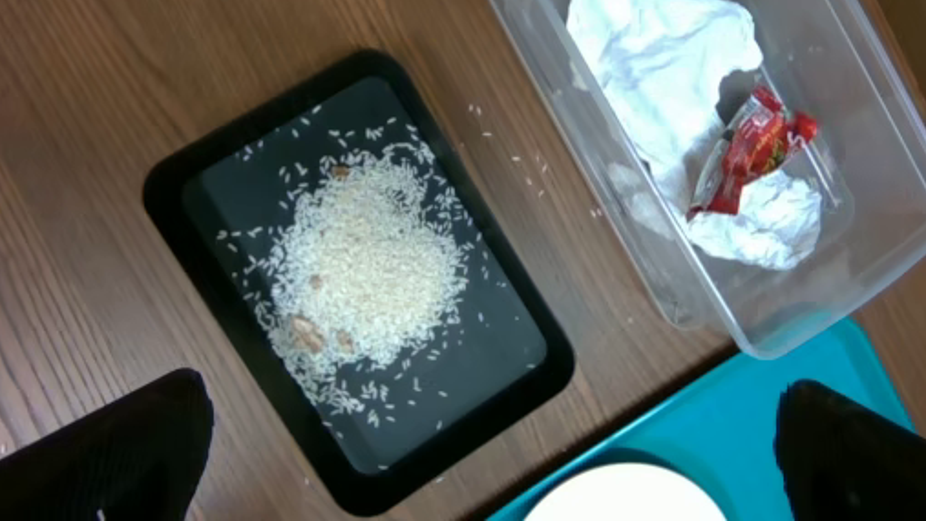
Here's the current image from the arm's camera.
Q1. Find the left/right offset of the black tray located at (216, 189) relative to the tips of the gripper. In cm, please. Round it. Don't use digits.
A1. left nineteen centimetres

